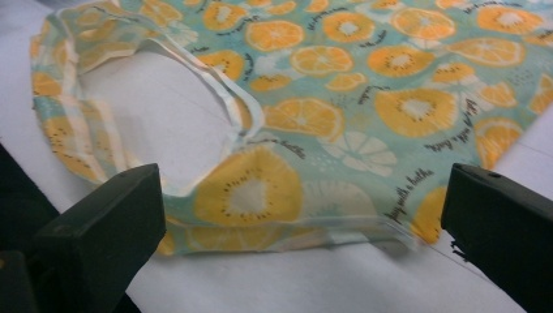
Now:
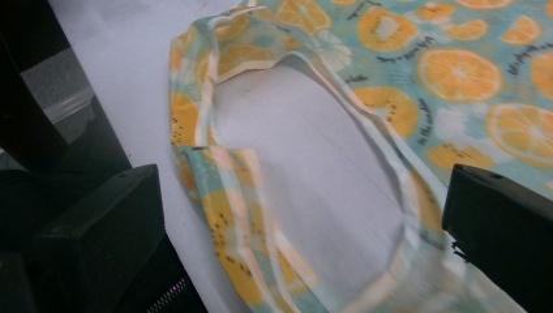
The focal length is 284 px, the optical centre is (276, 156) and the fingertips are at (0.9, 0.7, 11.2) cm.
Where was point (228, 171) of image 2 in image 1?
[72, 107]
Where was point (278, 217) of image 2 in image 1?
[134, 149]
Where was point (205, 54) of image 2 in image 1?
[61, 41]
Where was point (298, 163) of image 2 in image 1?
[152, 112]
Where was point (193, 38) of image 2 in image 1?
[48, 30]
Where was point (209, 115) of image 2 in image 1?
[74, 91]
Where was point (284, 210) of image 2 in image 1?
[141, 145]
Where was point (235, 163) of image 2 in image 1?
[83, 106]
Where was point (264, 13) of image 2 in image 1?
[111, 7]
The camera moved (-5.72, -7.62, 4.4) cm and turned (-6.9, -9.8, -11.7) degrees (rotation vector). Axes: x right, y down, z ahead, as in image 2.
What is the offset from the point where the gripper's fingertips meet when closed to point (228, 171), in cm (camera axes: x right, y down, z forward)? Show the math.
Match in image 1: (72, 107)
Lens distortion: small
Corrected for the turn = (72, 107) rotated by (6.9, 9.8, 11.7) degrees = (148, 44)
Disparity in y = 44 - 171 = -127 px
Pixels from centre = 44 - 156 = -112 px
Depth = (focal length * move down - pixels from centre * move ahead) / disparity = (284 * (-7.62) - (-112) * 4.4) / (-127) = (-2164.08 - (-492.8)) / (-127) = -1671.28 / (-127) = 13.2 cm
Right of the camera = (x - centre x) * depth / focal length = (228 - 276) * 13.2 / 284 = -2.2 cm
Down from the camera = (y - centre y) * depth / focal length = (171 - 156) * 13.2 / 284 = 0.7 cm
From the fingertips = (right, down, depth) - fingertips = (-2.2, 0.7, 13.2) - (0.9, 0.7, 11.2) = (-3.1, 0.0, 2.0) cm
Between the fingers? no
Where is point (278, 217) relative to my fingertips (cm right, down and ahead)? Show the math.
Match in image 1: (134, 149)
Lens distortion: small
Corrected for the turn = (134, 149) rotated by (6.9, 9.8, 11.7) degrees = (196, 94)
Disparity in y = 94 - 217 = -123 px
Pixels from centre = 94 - 156 = -62 px
Depth = (focal length * move down - pixels from centre * move ahead) / disparity = (284 * (-7.62) - (-62) * 4.4) / (-123) = (-2164.08 - (-272.8)) / (-123) = -1891.28 / (-123) = 15.4 cm
Right of the camera = (x - centre x) * depth / focal length = (278 - 276) * 15.4 / 284 = 0.1 cm
Down from the camera = (y - centre y) * depth / focal length = (217 - 156) * 15.4 / 284 = 3.3 cm
From the fingertips = (right, down, depth) - fingertips = (0.1, 3.3, 15.4) - (0.9, 0.7, 11.2) = (-0.8, 2.6, 4.2) cm
Between the fingers? no
